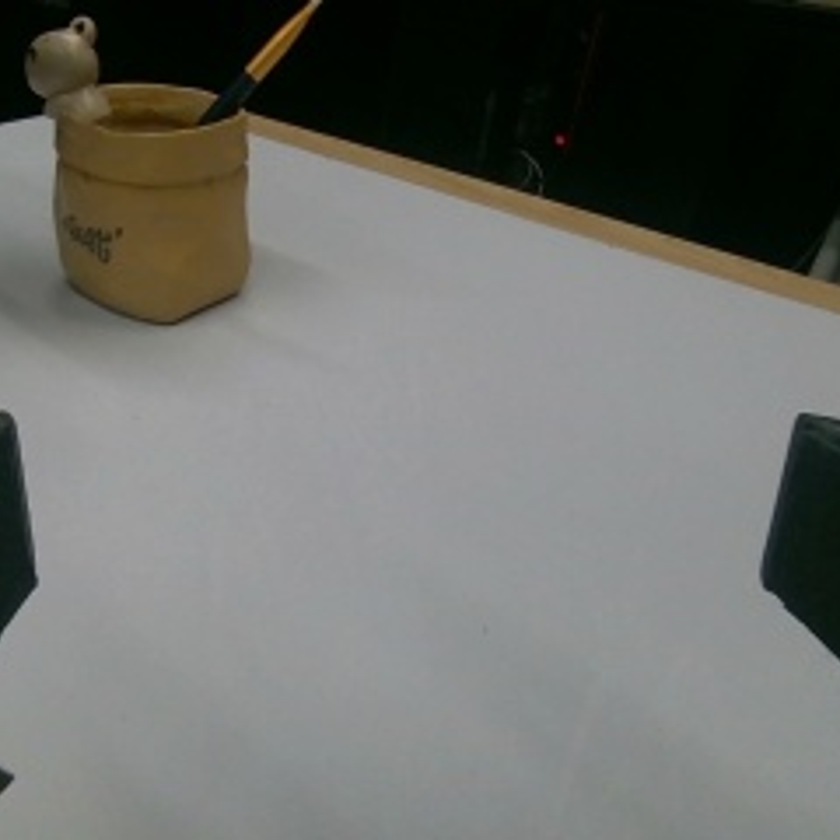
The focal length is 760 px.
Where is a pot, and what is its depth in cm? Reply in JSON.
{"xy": [155, 222], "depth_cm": 28.6}
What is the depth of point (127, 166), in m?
0.274
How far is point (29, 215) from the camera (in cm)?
39.7
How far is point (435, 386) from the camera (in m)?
0.286
